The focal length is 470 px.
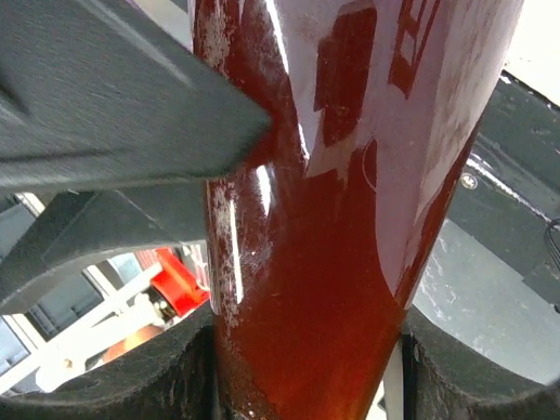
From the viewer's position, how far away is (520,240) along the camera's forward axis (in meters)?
0.294

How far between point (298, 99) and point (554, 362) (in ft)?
1.201

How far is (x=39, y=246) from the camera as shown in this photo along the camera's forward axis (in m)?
0.172

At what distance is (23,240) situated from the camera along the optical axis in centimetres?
17.5

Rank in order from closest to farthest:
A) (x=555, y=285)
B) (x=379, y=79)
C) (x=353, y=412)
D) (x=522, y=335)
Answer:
1. (x=379, y=79)
2. (x=353, y=412)
3. (x=555, y=285)
4. (x=522, y=335)

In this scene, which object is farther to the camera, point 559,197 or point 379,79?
point 559,197

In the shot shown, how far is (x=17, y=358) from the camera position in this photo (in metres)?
2.290

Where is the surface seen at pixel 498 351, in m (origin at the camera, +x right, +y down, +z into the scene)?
(0.191, 0.123, 0.386)

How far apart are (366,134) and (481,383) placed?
4.2 cm

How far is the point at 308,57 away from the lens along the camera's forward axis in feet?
0.226

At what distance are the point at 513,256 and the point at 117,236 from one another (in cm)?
25.8

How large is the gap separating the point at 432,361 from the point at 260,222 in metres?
0.039

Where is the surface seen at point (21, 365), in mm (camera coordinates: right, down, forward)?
(-1191, 723, 2266)

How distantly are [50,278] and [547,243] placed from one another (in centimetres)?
26.8

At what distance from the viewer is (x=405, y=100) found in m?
0.070

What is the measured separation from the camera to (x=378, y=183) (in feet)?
0.248

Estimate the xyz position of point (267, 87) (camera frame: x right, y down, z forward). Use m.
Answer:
(-0.002, -0.018, 0.072)

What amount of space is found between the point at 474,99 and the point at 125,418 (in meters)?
0.069

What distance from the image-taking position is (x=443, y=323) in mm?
426

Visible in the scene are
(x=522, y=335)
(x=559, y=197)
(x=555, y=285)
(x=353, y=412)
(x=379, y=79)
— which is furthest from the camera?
(x=522, y=335)

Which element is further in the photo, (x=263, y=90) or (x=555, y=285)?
(x=555, y=285)

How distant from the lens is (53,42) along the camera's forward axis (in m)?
0.074

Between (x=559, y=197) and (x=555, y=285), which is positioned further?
(x=555, y=285)
